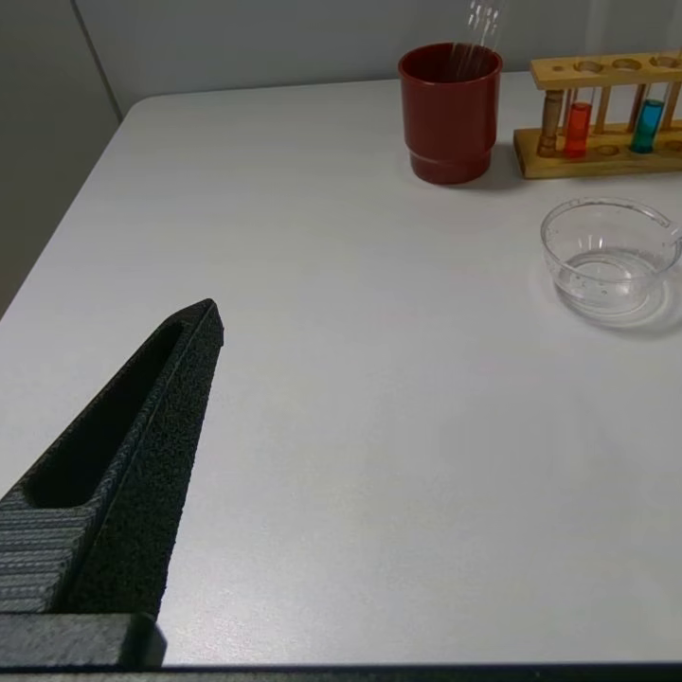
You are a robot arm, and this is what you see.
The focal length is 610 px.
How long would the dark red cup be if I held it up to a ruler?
11.3 centimeters

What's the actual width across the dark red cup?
7.3 centimeters

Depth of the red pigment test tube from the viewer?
49.2 centimeters

